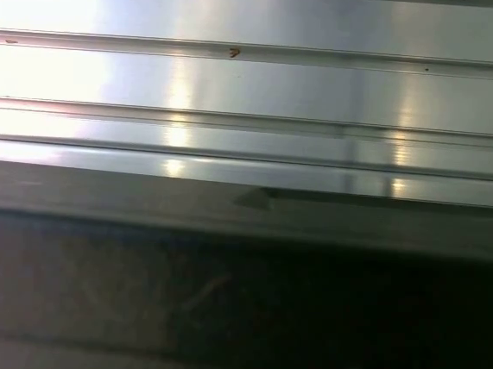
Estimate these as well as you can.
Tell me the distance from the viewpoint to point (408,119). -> Point (408,119) sits about 0.194 m away.
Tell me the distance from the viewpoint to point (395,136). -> Point (395,136) sits about 0.197 m away.
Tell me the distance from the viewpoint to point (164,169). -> Point (164,169) sits about 0.211 m away.
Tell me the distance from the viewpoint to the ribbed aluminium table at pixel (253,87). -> The ribbed aluminium table at pixel (253,87) sits about 0.200 m away.
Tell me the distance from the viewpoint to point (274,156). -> Point (274,156) sits about 0.202 m away.
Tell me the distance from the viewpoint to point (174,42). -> Point (174,42) sits about 0.201 m away.
